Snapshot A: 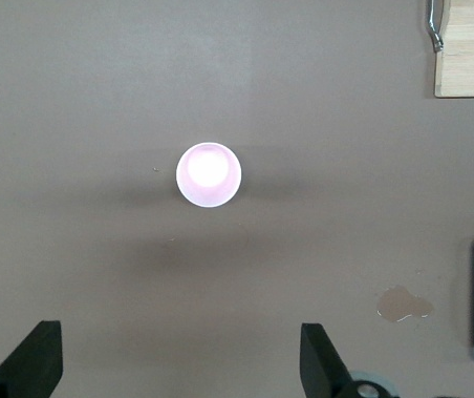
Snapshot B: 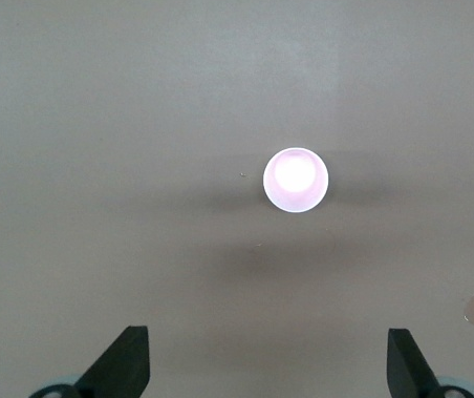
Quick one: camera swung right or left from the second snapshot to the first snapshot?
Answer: right
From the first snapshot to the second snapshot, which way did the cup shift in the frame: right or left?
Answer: right
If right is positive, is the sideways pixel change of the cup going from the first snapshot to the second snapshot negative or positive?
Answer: positive
